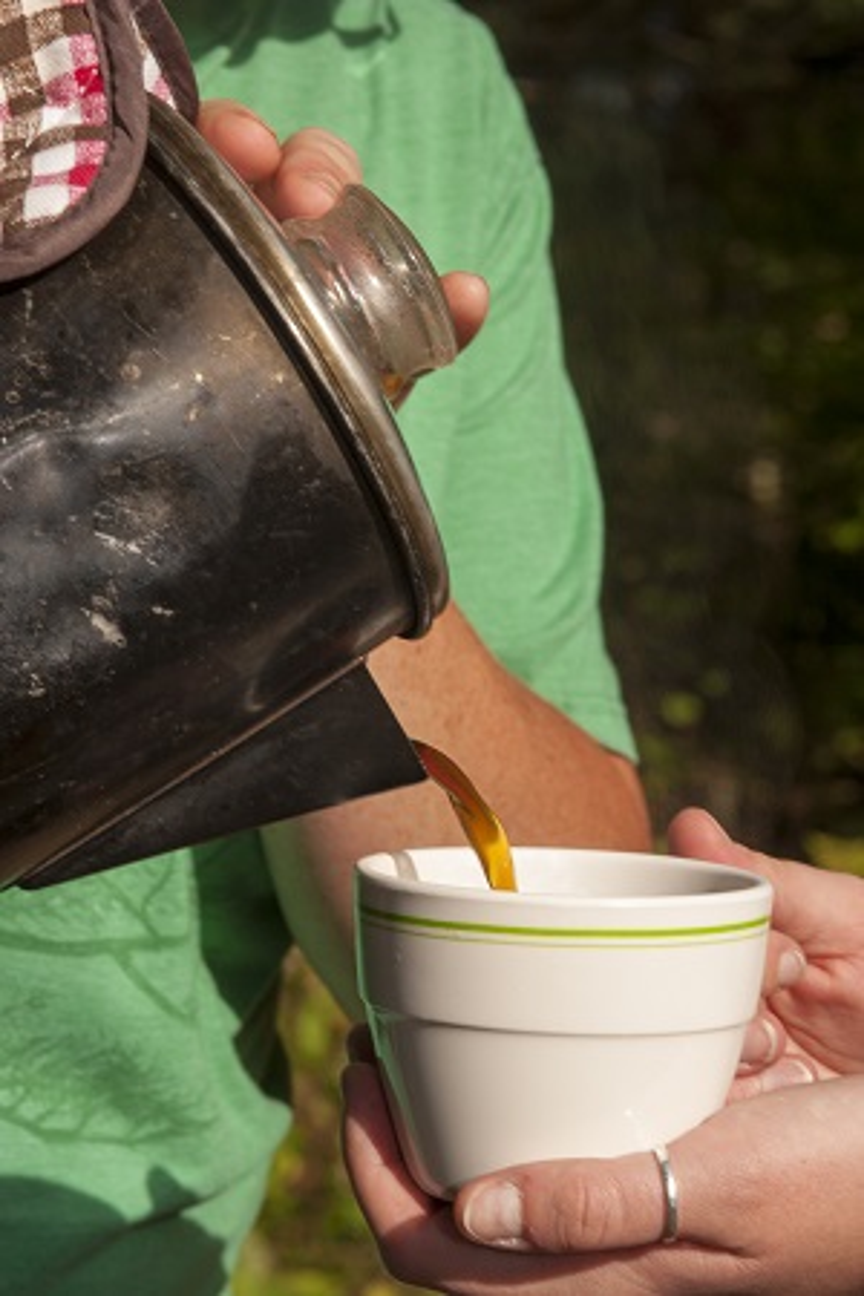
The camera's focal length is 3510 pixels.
How far from the cup rim at (571, 900) is the ceramic cup at (554, 1000)? I'd say 2.4 centimetres.
From the camera, how far is the cup rim at (571, 900)? Maybe 77.3 centimetres.
If I'm looking through this camera, how far away is the ceramic cup at (554, 1000)? Looks like 77.9 centimetres.
Is the point at (67, 735) nearer the camera than the point at (269, 946), or is it the reverse? It's the point at (67, 735).
Identify the one closer to the camera: the point at (338, 410) or the point at (254, 977). Pretty sure it's the point at (338, 410).
What's the as-the-crow-flies distance from the point at (338, 410) to the point at (254, 977)? Close to 34.4 centimetres.
